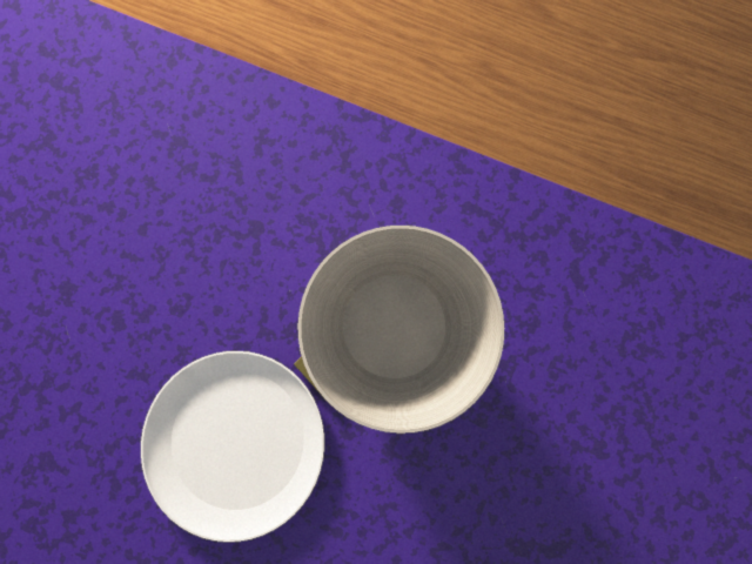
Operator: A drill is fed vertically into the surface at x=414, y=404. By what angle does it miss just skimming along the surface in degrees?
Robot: 9
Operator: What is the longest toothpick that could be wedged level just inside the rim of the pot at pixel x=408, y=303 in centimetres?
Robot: 15.0
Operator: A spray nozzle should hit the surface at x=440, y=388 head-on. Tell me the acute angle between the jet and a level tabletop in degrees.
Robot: 9
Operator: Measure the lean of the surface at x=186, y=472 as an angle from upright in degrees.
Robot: 90
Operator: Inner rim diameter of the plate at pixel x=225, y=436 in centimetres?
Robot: 18.1
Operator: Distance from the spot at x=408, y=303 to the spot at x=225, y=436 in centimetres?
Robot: 23.7
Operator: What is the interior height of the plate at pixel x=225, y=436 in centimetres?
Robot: 1.5
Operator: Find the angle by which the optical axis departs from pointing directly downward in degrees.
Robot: 6
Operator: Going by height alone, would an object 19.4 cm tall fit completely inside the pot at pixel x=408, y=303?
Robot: No.
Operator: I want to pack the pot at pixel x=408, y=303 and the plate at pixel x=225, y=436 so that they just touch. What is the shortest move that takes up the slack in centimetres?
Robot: 4.9
